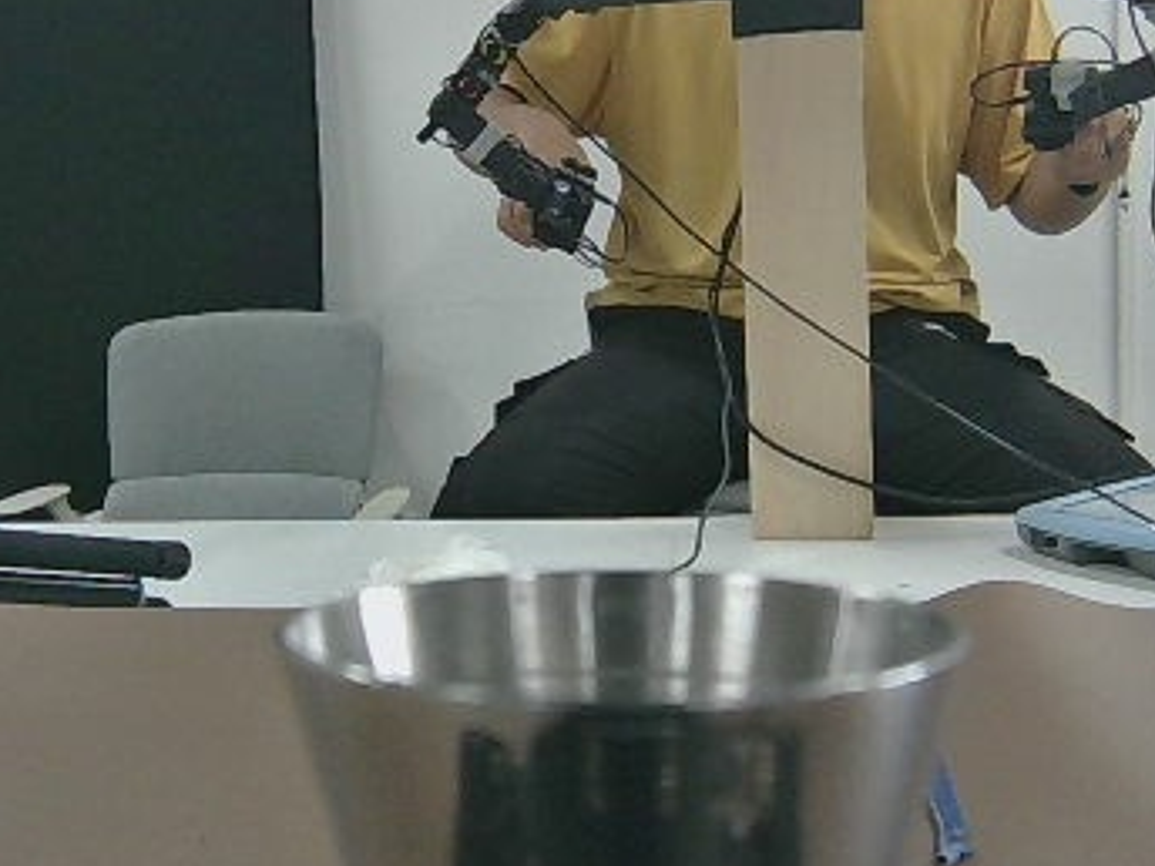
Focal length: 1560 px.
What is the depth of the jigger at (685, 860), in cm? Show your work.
Real span ≈ 8.0 cm
Endpoints: (344, 860), (898, 860)
Apparent span = 898 - 344 = 554 px
Distance from the camera = focal length * real span / apparent span = 1560 * 8.0 / 554 = 22.5 cm
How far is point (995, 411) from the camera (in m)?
1.441
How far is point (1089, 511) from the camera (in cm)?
114.3
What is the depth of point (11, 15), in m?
2.511
